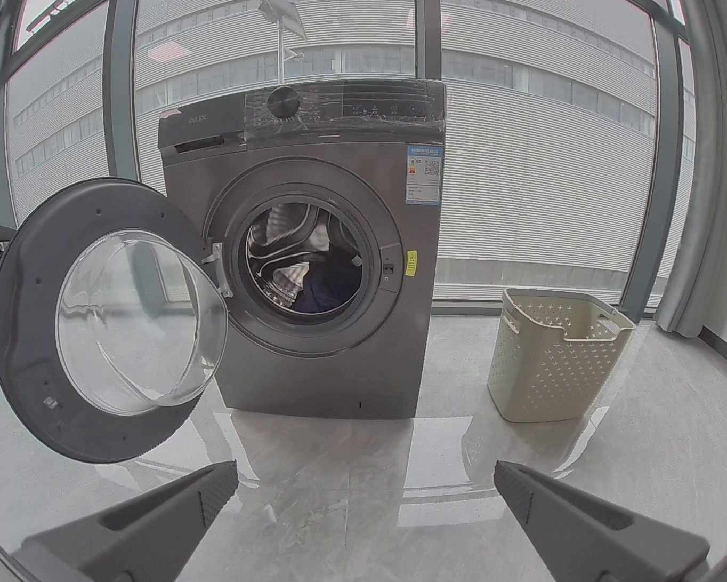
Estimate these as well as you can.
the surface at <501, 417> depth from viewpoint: 0.752 m
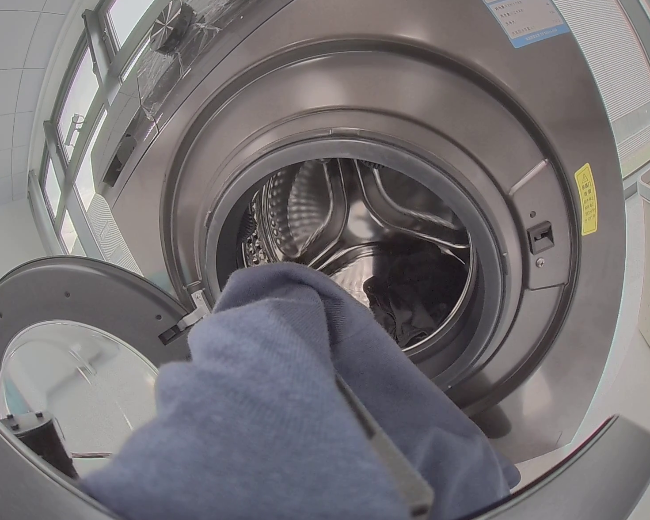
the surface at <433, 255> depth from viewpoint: 0.426 m
